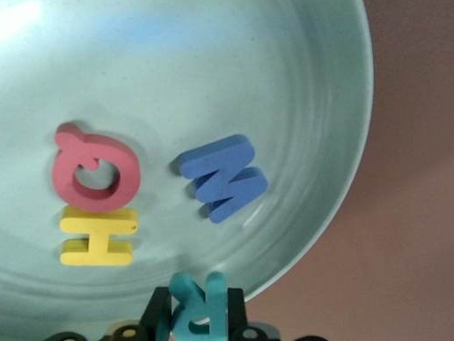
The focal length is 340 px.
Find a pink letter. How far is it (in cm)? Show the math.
Pixel: (81, 149)
Edge pixels: (55, 159), (137, 188)
Size in pixels = √((137 − 55)² + (188 − 159)²) = 87 px
Physical size ≈ 3.2 cm
Depth = focal length × physical size / size in pixels = 340 × 3.2 / 87 = 12.5 cm
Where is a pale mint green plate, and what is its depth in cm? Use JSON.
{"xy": [169, 63], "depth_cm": 12.2}
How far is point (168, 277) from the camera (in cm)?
18.2
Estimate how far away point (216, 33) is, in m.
0.120
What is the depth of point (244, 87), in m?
0.135
